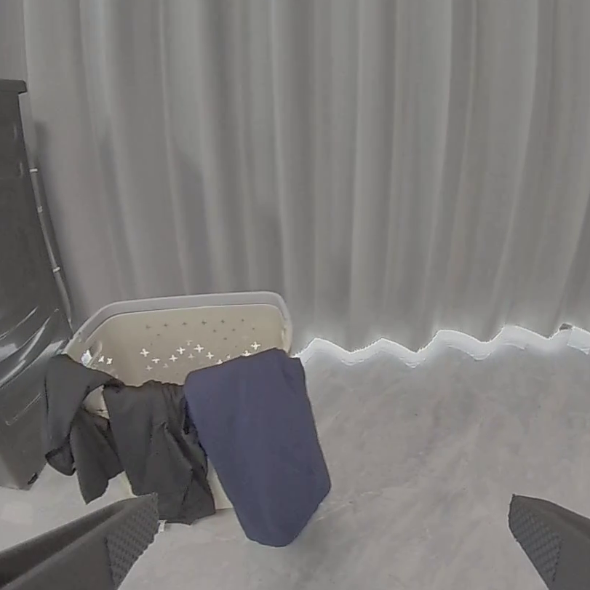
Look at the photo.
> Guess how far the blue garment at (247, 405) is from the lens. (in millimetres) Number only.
520
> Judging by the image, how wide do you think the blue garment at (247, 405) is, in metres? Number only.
0.160
